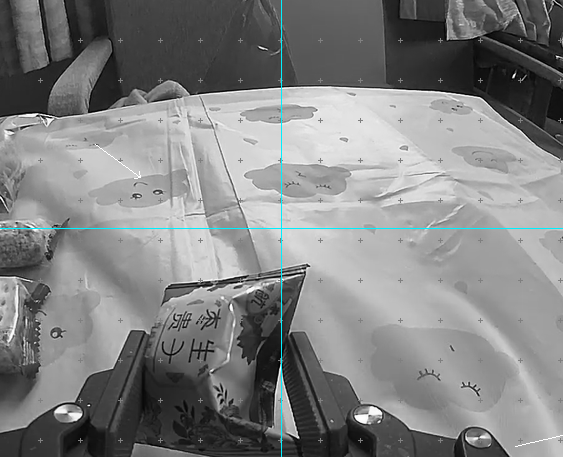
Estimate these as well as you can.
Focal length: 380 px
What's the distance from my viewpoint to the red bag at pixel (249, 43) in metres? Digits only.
0.566
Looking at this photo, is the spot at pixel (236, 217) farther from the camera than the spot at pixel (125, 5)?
no
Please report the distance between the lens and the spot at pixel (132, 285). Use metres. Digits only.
0.173
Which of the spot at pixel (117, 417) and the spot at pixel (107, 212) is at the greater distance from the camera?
spot at pixel (107, 212)
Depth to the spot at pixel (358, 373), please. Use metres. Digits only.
0.141
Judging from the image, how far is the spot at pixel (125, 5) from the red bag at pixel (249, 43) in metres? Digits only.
0.481
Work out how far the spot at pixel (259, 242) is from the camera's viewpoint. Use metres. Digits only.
0.200
